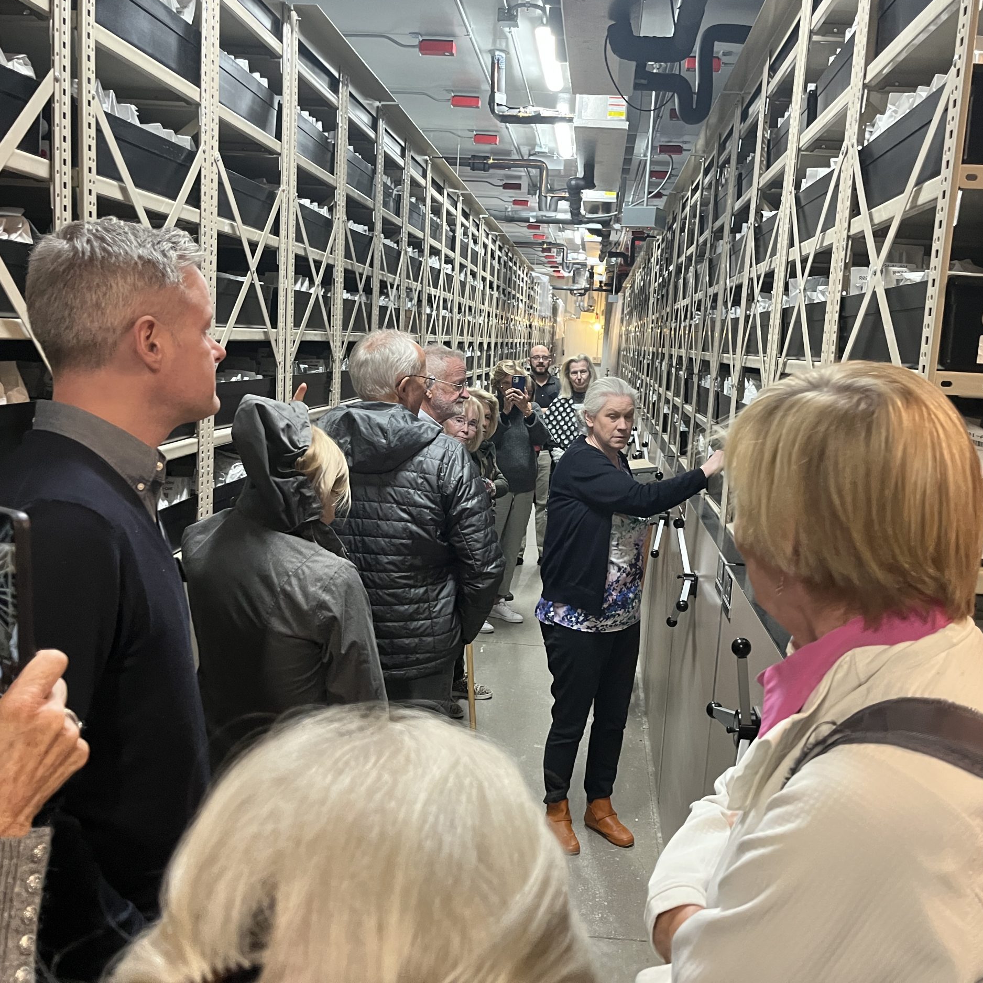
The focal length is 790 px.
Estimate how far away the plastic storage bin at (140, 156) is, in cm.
239.8
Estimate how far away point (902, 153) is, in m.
1.679
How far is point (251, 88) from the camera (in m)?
3.068
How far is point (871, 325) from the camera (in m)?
1.661
